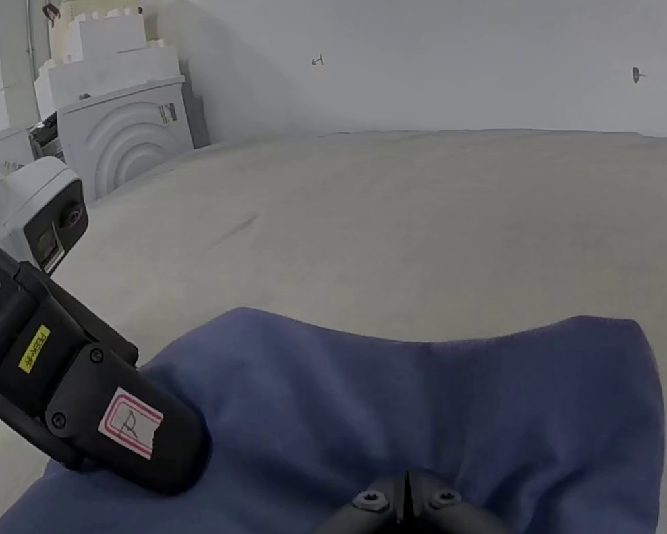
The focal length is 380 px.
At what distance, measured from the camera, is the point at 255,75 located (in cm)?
137.2

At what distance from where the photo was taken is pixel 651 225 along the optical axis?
27.2 cm

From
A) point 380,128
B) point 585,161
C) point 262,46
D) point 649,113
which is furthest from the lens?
point 262,46

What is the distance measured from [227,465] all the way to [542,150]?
0.654m

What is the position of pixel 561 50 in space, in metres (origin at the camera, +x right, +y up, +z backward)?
(0.569, 0.604, -0.802)

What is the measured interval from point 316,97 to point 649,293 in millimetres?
1271

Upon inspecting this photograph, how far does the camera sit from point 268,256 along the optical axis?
353 millimetres

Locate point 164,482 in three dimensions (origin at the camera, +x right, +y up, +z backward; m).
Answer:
(-0.068, -0.078, -0.124)

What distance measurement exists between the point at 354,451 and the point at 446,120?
112.1 centimetres

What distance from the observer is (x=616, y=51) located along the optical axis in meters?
0.716

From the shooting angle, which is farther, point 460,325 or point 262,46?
point 262,46

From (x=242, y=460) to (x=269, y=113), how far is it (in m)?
1.456

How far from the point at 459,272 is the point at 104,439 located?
0.235 meters

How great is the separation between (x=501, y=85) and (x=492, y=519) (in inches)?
44.29

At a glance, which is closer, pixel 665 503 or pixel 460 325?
pixel 665 503

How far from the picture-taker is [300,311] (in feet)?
0.855

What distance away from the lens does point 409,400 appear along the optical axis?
5.13 inches

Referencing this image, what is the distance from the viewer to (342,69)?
1.179 m

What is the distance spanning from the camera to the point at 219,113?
1.548 m

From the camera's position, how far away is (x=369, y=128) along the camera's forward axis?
1.222 m

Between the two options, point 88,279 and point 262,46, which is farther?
point 262,46

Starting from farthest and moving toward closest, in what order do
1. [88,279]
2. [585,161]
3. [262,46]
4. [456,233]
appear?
[262,46] > [585,161] > [88,279] > [456,233]

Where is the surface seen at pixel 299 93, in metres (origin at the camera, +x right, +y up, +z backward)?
(-0.141, 0.621, -1.307)
